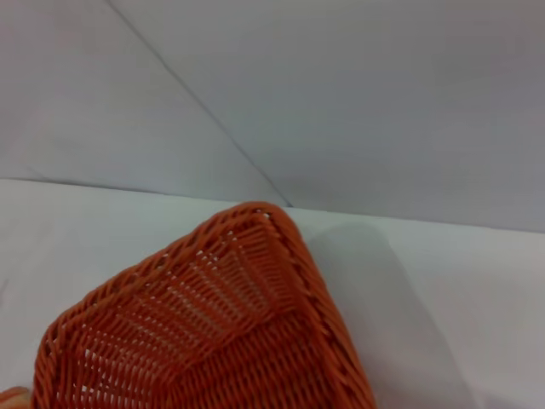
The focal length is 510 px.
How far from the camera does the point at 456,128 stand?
0.872 feet

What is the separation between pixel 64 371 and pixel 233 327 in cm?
12.5

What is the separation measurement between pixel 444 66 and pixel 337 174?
0.449 feet

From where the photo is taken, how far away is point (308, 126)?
317 millimetres

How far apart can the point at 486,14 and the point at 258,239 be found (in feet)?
0.68

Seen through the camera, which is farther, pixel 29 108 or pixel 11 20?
pixel 29 108

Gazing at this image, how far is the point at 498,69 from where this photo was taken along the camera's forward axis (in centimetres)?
22.1

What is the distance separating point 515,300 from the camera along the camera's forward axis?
1.057ft

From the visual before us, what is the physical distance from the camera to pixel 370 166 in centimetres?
33.3

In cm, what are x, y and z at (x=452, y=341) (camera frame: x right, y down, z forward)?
(11.0, 8.6, 32.9)

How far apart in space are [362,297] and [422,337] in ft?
0.17

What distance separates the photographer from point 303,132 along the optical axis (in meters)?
0.33

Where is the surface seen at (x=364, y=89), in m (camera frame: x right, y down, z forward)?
(0.045, -0.060, 0.266)

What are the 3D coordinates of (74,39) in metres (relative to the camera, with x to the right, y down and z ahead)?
(-0.130, -0.106, 0.332)

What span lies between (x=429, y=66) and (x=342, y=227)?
197mm

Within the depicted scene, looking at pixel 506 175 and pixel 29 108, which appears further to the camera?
pixel 29 108

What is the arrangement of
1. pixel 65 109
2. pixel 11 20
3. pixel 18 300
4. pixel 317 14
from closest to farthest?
pixel 317 14
pixel 11 20
pixel 65 109
pixel 18 300

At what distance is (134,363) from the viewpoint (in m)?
0.41

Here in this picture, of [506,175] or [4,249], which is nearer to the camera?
[506,175]

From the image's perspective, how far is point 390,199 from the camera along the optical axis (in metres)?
0.37

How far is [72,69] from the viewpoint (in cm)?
36.8

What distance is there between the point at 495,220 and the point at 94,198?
1.503ft

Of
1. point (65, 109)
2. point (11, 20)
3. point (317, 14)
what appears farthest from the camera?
point (65, 109)
